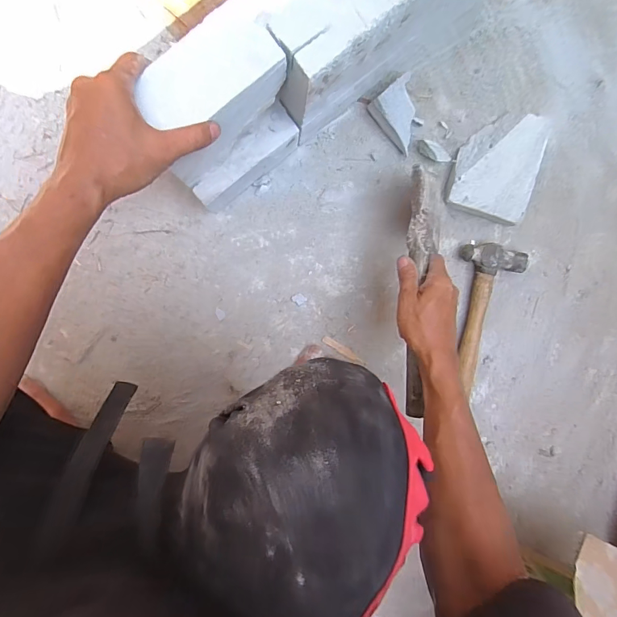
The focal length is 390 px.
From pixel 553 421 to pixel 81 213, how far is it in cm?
71.6

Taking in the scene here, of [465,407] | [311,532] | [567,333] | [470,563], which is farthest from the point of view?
[567,333]

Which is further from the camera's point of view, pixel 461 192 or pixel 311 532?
pixel 461 192

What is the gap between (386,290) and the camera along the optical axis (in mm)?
601

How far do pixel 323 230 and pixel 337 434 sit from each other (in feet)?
1.425

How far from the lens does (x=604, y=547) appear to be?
0.494 meters

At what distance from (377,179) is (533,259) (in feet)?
0.902

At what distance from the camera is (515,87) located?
0.584m

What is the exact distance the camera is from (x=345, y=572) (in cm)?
17.9

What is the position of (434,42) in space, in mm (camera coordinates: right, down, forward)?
(181, -382, 563)

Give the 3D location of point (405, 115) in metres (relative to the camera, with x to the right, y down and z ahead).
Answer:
(0.137, -0.273, 0.554)

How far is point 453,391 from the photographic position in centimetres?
42.5

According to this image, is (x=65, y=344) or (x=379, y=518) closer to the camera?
(x=379, y=518)

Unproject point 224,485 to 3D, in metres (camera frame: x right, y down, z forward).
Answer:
(-0.040, 0.085, 0.188)

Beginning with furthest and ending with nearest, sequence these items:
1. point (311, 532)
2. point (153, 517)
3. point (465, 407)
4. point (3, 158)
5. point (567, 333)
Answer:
point (567, 333) > point (3, 158) > point (465, 407) > point (153, 517) > point (311, 532)

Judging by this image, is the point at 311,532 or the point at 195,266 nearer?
the point at 311,532

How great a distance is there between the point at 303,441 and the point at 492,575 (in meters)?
0.285

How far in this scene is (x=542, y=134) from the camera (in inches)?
22.19

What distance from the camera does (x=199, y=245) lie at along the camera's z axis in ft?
1.878

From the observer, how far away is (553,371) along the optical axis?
634 millimetres

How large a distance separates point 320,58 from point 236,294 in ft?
1.070

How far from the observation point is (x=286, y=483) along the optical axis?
0.578 feet

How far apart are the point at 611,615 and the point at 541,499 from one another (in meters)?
0.200
